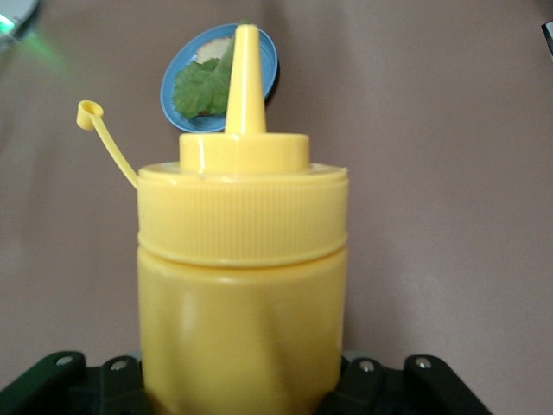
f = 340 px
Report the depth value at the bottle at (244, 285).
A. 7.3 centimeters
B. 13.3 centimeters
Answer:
A
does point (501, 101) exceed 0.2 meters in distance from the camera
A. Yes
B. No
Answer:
A
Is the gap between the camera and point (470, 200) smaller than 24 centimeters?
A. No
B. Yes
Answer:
A
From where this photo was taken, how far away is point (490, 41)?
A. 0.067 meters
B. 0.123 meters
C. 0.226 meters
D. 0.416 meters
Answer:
D
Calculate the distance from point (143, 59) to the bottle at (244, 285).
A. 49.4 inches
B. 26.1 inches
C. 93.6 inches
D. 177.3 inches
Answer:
B
